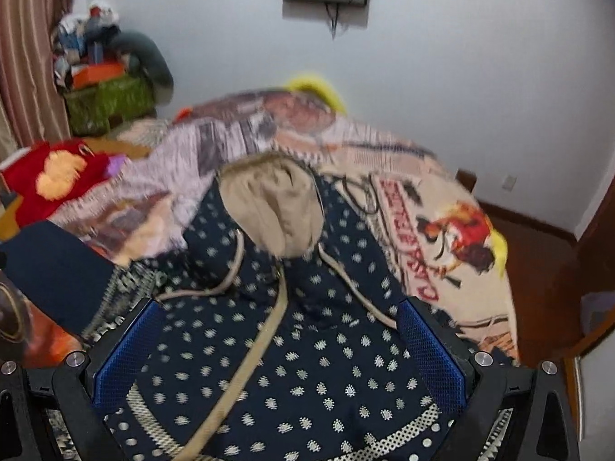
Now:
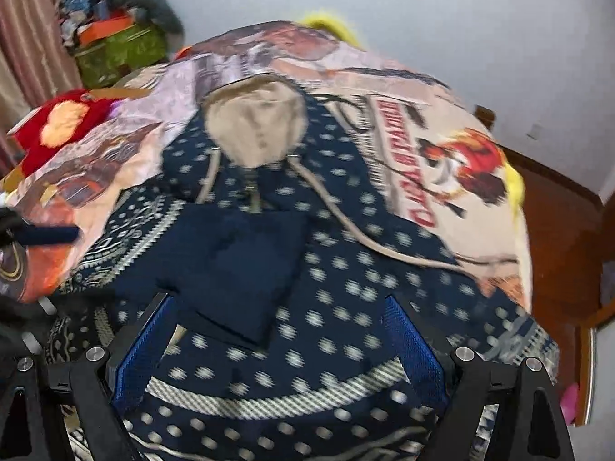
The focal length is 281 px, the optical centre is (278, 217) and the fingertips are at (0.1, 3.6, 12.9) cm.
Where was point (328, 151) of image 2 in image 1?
[346, 237]
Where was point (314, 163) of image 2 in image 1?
[336, 250]
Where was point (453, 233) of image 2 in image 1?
[453, 304]
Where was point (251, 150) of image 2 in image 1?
[276, 236]
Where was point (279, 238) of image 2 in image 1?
[315, 322]
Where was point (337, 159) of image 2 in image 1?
[356, 245]
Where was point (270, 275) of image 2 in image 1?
[310, 354]
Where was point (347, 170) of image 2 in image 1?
[363, 256]
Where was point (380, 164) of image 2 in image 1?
[389, 246]
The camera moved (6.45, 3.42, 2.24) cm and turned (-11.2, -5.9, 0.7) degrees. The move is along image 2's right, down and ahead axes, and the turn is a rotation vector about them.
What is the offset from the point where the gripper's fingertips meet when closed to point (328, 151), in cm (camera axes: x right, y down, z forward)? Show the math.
Match in image 1: (346, 237)
Lens distortion: small
With the camera's turn undone = (346, 237) rotated by (11.2, 5.9, -0.7) degrees = (378, 181)
Shift in x = 378 - 328 = 50 px
Pixels from centre = 378 - 278 = 100 px
Depth = (focal length * move right - pixels from centre * move ahead) / shift = (281 * 6.45 - 100 * 2.24) / 50 = (1812.45 - 224) / 50 = 1588.45 / 50 = 31.8 cm
Right of the camera ~ 5.9 cm
Down from the camera ~ -7.8 cm
From the fingertips = (right, down, depth) - fingertips = (5.9, -7.8, 31.8) - (0.1, 3.6, 12.9) = (5.8, -11.4, 18.9) cm
Is that point where the fingertips would close? no
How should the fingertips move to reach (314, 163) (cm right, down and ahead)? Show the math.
Match in image 1: (336, 250)
Lens distortion: small
With the camera's turn undone = (336, 250) rotated by (11.2, 5.9, -0.7) degrees = (367, 194)
Shift in x = 367 - 314 = 53 px
Pixels from centre = 367 - 278 = 89 px
Depth = (focal length * move right - pixels from centre * move ahead) / shift = (281 * 6.45 - 89 * 2.24) / 53 = (1812.45 - 199.36) / 53 = 1613.09 / 53 = 30.4 cm
Right of the camera ~ 4.0 cm
Down from the camera ~ -6.0 cm
From the fingertips = (right, down, depth) - fingertips = (4.0, -6.0, 30.4) - (0.1, 3.6, 12.9) = (3.9, -9.6, 17.5) cm
Is that point where the fingertips would close? no
